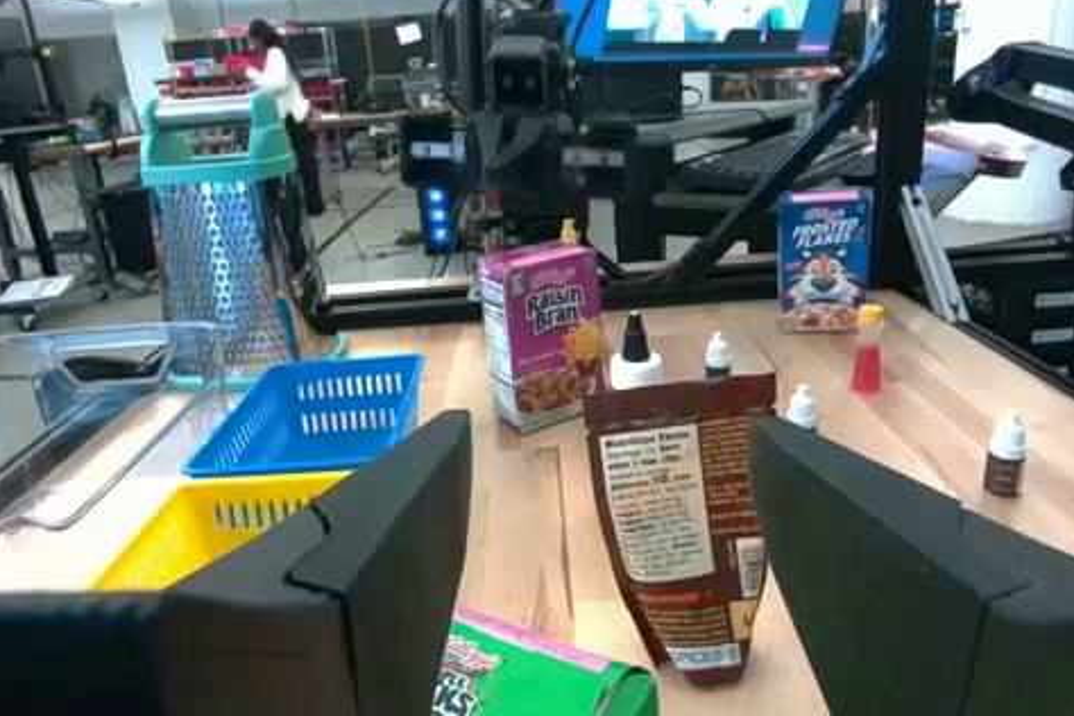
Q: If something struck the blue carton at x=823, y=218 on its right as seen in the photo, would the blue carton at x=823, y=218 move toward the edge or the middle of the frame?
A: the middle
Q: Which side of the image centre has room free of the yellow basket at x=218, y=510, right or left?
A: right
